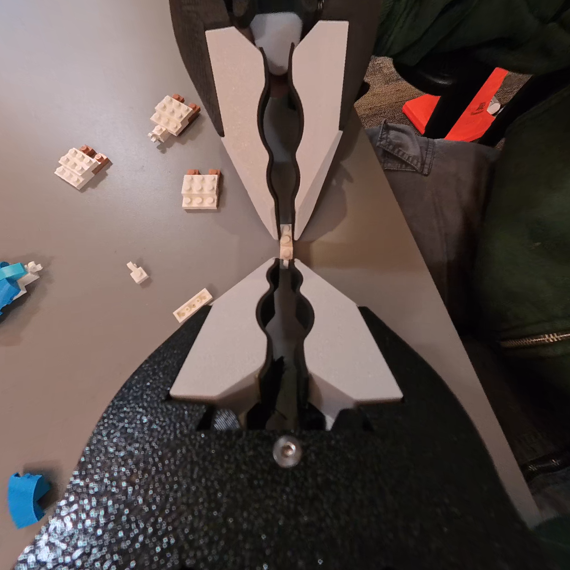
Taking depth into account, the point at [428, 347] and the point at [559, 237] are 13.1 cm apart.
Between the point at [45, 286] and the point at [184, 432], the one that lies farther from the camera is the point at [45, 286].
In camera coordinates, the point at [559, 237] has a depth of 16.7 cm.
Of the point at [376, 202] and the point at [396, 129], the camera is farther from the point at [396, 129].
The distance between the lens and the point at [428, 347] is 14.0 cm.
